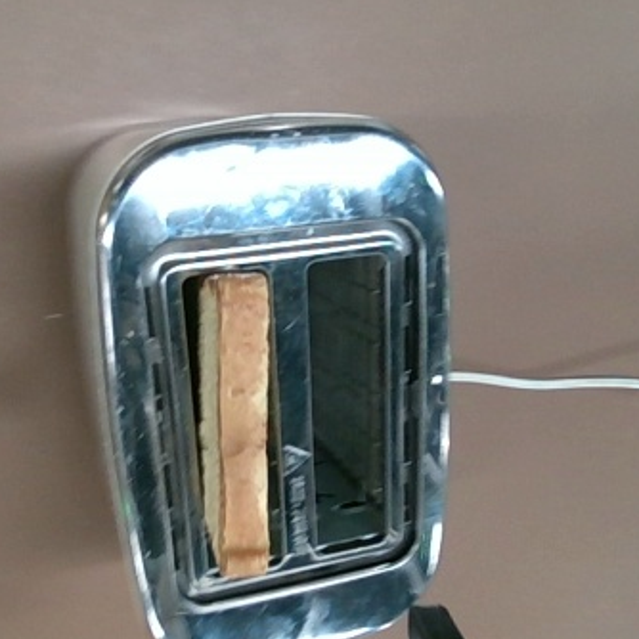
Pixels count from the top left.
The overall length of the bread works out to 13 centimetres.
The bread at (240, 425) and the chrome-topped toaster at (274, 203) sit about 9 centimetres from each other.
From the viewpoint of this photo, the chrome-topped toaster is 29 centimetres away.
